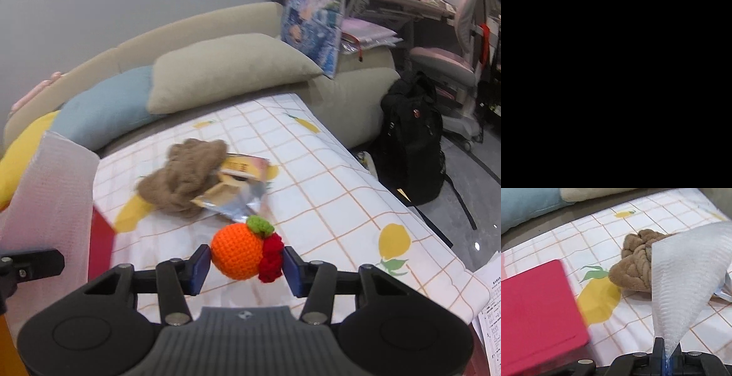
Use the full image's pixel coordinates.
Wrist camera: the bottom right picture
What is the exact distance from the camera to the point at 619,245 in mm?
469

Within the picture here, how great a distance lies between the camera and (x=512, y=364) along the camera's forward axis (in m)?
0.188

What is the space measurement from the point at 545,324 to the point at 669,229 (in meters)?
0.353

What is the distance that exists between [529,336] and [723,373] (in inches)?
6.68

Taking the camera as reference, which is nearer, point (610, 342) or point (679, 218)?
point (610, 342)

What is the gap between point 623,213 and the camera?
0.550m

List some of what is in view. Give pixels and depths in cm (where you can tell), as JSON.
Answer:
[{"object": "translucent white foam sheet", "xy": [691, 274]}, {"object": "red box", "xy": [524, 321], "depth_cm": 21.7}]

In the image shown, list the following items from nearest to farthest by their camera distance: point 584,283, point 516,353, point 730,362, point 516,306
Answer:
point 516,353 < point 516,306 < point 730,362 < point 584,283

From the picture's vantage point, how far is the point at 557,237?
51.6 centimetres

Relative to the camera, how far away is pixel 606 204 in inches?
24.32

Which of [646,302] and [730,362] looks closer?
[730,362]

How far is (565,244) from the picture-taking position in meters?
0.492

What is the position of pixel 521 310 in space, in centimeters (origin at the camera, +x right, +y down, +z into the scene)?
(-9.2, 2.6, 22.7)

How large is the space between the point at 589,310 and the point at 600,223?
0.233 metres

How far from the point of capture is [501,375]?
0.182 m

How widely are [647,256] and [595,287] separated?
3.90 inches

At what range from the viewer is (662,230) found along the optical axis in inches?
19.22

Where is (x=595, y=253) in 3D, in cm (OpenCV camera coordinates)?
(-3.9, -5.2, 45.8)
